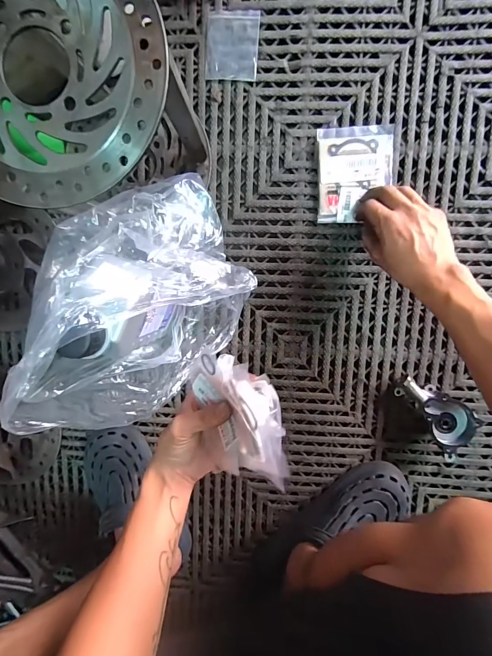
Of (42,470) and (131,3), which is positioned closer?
(131,3)

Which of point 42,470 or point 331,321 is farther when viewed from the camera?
point 42,470

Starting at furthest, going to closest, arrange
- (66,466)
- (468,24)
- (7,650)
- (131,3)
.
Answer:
(66,466) > (468,24) > (7,650) > (131,3)

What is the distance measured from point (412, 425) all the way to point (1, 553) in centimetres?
72.7

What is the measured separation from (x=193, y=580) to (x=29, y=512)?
0.323m

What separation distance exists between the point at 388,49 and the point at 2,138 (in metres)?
0.483

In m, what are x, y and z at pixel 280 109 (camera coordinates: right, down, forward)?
(0.049, -0.309, 0.460)

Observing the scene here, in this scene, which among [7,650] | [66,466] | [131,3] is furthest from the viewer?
[66,466]

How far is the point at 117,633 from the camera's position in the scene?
29.1 cm

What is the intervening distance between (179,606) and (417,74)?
927mm

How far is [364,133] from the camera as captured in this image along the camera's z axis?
454 mm

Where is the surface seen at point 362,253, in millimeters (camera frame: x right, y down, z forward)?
(170, -109, 477)

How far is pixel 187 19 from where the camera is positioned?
45.2cm

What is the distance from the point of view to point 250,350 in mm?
510

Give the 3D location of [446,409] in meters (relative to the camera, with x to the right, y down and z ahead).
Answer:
(0.298, 0.120, 0.483)

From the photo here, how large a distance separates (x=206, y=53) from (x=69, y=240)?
0.324m

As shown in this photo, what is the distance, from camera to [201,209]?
425mm

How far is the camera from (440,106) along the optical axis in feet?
1.461

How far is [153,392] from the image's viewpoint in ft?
1.394

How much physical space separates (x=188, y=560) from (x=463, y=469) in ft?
1.598

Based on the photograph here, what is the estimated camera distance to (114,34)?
256 millimetres

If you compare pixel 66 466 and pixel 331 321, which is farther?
pixel 66 466

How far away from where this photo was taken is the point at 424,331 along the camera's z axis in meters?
0.485
